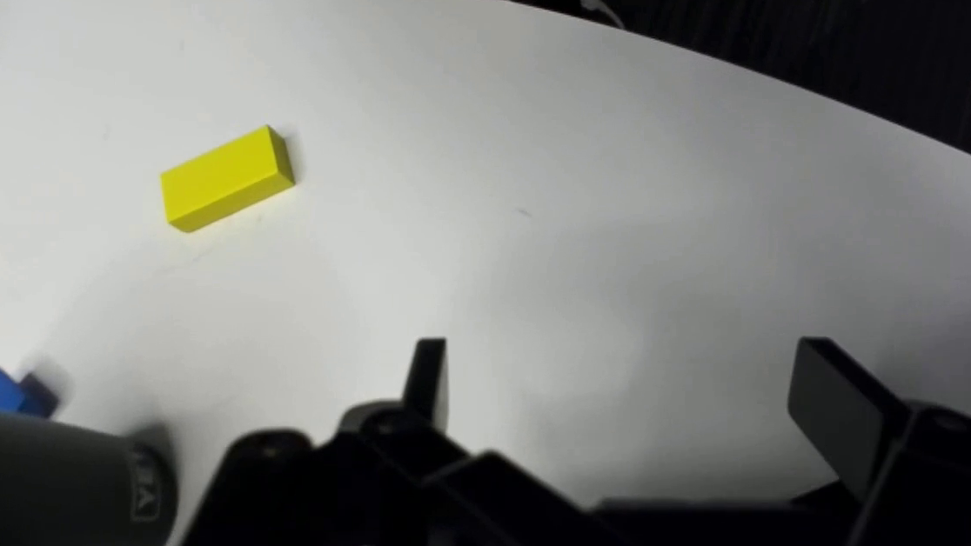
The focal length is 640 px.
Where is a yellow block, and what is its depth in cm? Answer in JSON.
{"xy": [225, 178], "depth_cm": 29.3}
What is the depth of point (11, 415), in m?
0.216
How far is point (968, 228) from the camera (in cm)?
22.4
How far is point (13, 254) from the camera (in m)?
0.327
